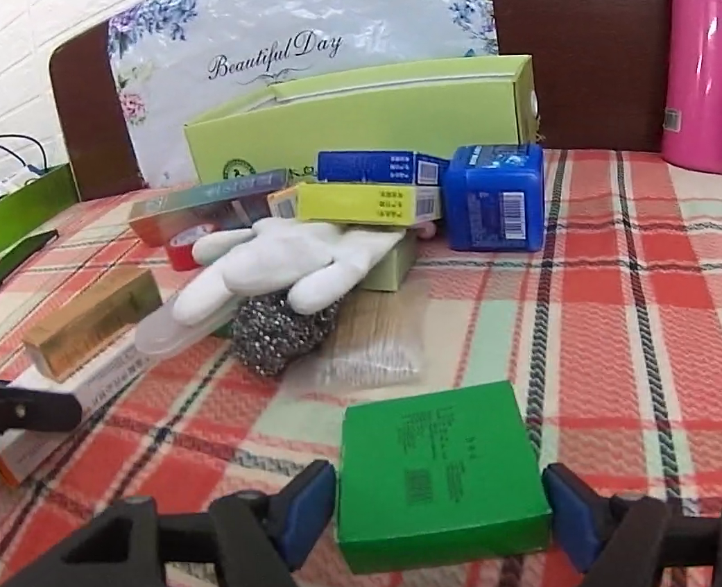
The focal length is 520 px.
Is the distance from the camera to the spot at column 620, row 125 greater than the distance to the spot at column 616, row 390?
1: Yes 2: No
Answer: 1
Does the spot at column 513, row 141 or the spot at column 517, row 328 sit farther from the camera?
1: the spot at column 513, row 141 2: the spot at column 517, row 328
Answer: 1
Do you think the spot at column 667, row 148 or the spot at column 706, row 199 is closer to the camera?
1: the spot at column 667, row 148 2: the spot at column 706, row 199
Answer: 2
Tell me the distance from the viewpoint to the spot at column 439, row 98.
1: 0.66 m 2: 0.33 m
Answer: 2
